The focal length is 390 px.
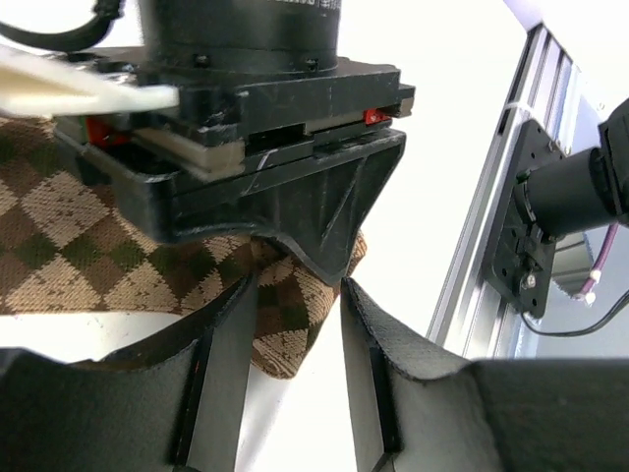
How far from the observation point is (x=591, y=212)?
290mm

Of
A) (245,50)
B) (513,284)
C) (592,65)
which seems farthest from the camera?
(592,65)

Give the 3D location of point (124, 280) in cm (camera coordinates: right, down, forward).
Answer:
(-7.8, 1.7, 15.8)

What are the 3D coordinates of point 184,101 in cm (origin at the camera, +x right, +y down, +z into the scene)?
(-2.5, -2.6, 7.4)

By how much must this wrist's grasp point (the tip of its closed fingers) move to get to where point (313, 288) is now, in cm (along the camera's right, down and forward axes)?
(0.6, 0.5, 2.7)

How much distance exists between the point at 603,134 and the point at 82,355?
14.15 inches

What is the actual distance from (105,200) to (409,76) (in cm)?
25.5

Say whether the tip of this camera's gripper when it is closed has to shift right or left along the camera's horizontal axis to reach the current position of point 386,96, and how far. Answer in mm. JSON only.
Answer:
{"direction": "right", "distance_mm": 29}

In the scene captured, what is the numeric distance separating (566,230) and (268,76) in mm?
312

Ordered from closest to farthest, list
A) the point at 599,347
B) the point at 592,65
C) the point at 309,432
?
the point at 309,432 → the point at 599,347 → the point at 592,65

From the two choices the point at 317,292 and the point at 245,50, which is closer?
the point at 245,50

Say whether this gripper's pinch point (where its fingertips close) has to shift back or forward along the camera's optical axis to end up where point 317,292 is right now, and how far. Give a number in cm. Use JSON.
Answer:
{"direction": "forward", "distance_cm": 2.7}

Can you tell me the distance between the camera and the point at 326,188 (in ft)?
0.46

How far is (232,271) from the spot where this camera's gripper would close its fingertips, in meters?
0.04

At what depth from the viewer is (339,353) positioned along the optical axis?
0.21 meters

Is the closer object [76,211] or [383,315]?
[383,315]

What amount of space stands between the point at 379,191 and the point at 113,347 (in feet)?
0.42

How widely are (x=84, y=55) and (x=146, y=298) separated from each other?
3.74 inches

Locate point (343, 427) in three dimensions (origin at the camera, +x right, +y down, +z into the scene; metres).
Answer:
(0.016, 0.100, 0.203)

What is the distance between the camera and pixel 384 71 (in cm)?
11.4

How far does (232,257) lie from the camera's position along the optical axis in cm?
18.2

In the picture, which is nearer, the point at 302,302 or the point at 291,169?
the point at 291,169

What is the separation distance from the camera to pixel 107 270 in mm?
156

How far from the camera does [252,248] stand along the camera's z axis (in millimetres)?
188

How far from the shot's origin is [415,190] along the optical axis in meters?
0.28

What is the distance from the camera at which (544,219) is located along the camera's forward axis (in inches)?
12.42

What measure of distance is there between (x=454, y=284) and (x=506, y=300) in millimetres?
56
